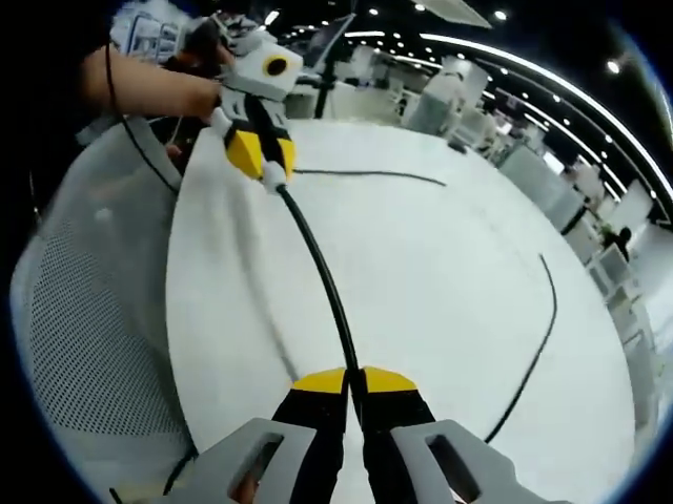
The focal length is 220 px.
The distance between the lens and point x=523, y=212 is 50.6 centimeters.
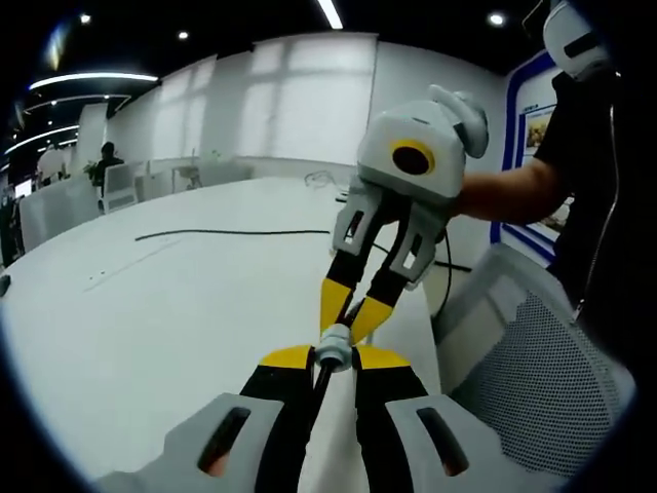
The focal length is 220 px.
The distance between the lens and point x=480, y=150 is 10.9 centimeters.
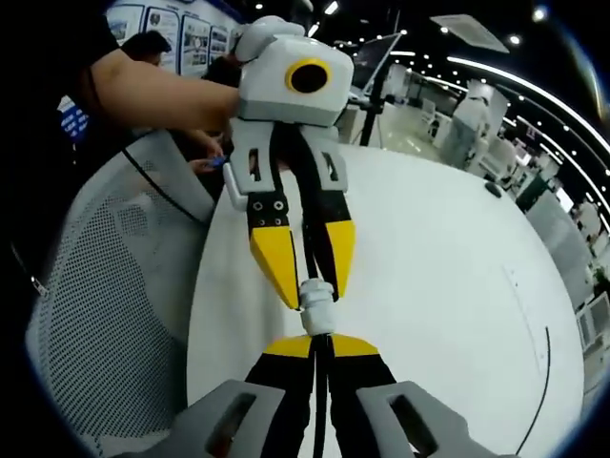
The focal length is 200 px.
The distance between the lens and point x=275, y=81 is 9.8 centimeters.
